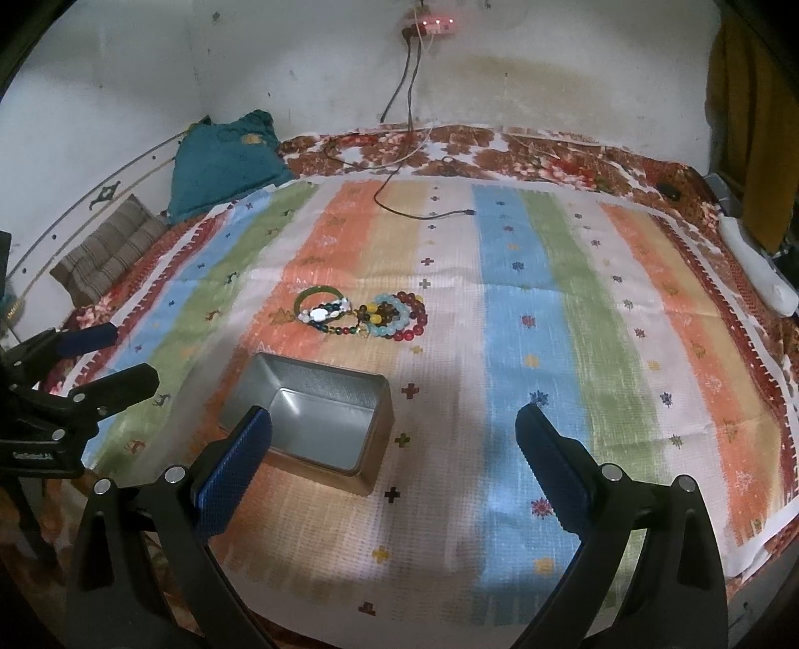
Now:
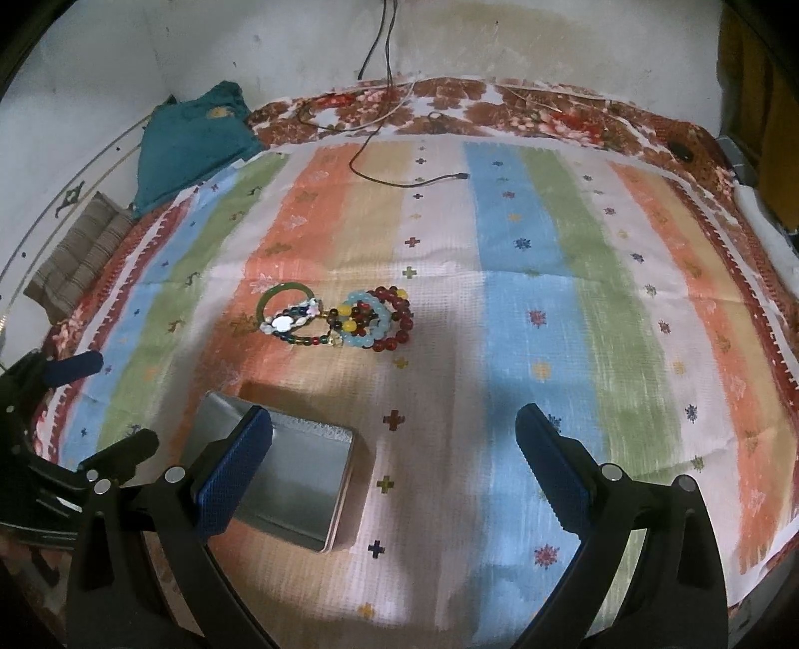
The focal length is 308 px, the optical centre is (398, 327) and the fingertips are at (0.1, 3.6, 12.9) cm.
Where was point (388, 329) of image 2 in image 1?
[407, 324]
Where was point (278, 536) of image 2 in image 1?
[307, 480]
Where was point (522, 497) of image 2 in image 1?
[518, 456]
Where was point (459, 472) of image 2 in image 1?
[464, 435]
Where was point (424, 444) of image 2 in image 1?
[435, 412]
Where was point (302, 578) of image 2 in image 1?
[320, 525]
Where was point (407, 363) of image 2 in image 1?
[422, 350]
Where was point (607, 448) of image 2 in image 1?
[589, 424]
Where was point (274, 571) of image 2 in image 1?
[294, 519]
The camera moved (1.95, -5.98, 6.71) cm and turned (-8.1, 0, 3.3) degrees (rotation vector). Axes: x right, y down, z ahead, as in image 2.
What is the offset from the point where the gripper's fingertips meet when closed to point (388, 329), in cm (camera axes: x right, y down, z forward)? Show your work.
In image 1: (407, 324)
Lens distortion: small
Corrected for the turn = (407, 324) rotated by (8.1, 0, -3.3) degrees = (406, 280)
Disparity in y = 280 - 329 = -49 px
Pixels from centre = 280 - 327 = -47 px
Depth = (focal length × move down - pixels from centre × move ahead) / disparity = (308 × (-5.98) - (-47) × 6.71) / (-49) = (-1841.84 - (-315.37)) / (-49) = -1526.47 / (-49) = 31.2 cm
Right of the camera = (x - centre x) × depth / focal length = (388 - 398) × 31.2 / 308 = -1.0 cm
Down from the camera = (y - centre y) × depth / focal length = (329 - 327) × 31.2 / 308 = 0.2 cm
Offset = (right, down, depth) - fingertips = (-1.0, 0.2, 31.2) - (0.1, 3.6, 12.9) = (-1.1, -3.4, 18.3) cm
Would the fingertips close on that exact spot? no
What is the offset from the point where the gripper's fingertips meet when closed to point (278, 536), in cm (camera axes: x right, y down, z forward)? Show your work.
In image 1: (307, 480)
Lens distortion: too large to triangulate
Estimated depth ≈ 15.3 cm
Right of the camera ≈ -7.7 cm
Down from the camera ≈ 13.4 cm
Offset = (right, down, depth) - fingertips = (-7.7, 13.4, 15.3) - (0.1, 3.6, 12.9) = (-7.8, 9.8, 2.4) cm
Would the fingertips close on that exact spot? no
